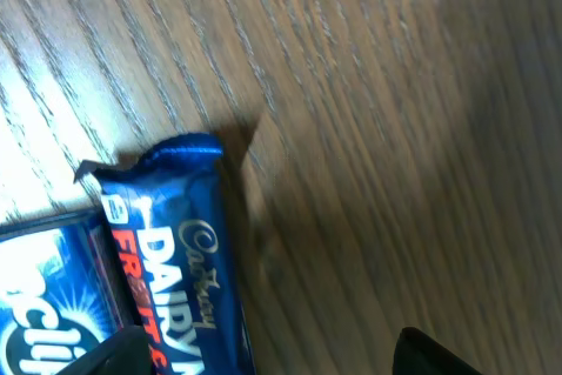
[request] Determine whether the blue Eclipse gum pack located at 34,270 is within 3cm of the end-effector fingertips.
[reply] nope
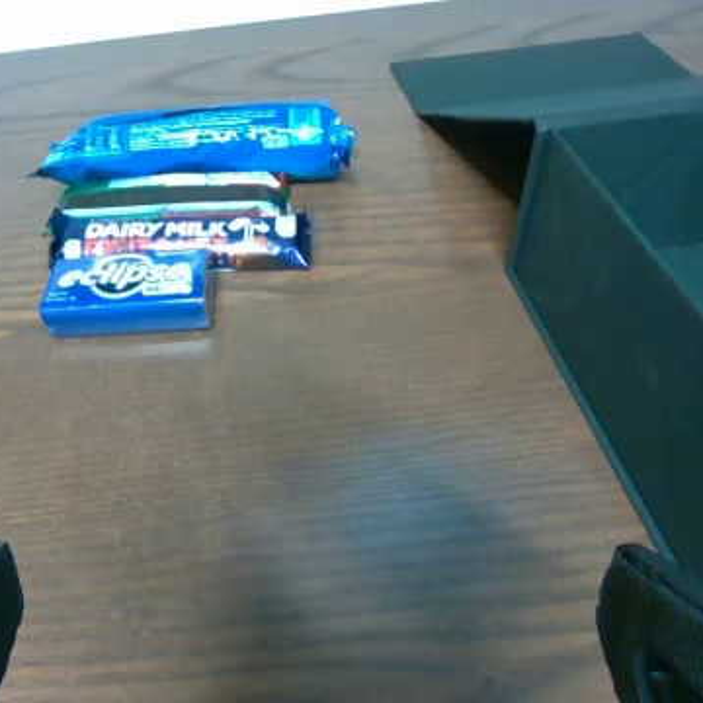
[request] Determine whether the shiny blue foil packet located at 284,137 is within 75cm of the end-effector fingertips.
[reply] yep
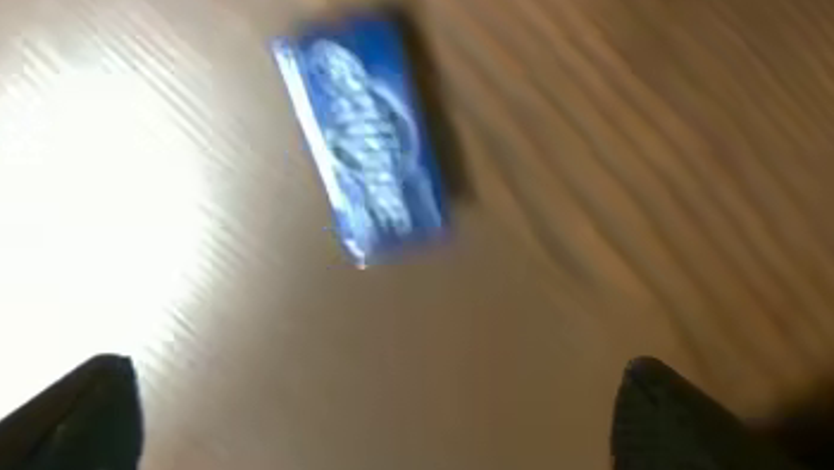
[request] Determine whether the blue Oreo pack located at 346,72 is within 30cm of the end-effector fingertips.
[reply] yep
